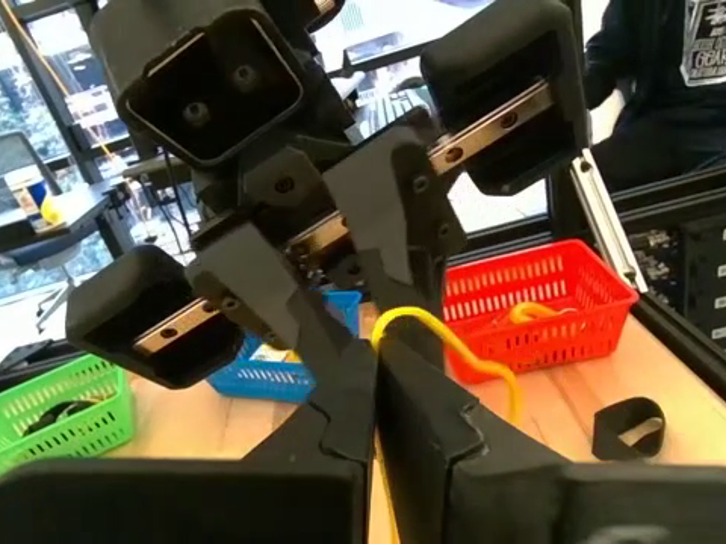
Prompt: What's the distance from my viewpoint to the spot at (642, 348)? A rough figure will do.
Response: Maybe 406 millimeters.

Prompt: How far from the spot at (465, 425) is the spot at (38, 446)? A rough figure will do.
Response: 474 millimeters or so.

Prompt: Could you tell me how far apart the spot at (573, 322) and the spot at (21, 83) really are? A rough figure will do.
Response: Just about 3465 millimeters.

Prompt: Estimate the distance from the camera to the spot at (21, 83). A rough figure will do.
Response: Roughly 2782 millimeters from the viewpoint.

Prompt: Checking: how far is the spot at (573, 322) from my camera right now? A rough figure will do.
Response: The depth is 381 millimeters.

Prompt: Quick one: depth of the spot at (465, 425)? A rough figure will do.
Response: 68 millimeters from the camera.

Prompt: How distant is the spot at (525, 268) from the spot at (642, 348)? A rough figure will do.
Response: ~118 millimeters

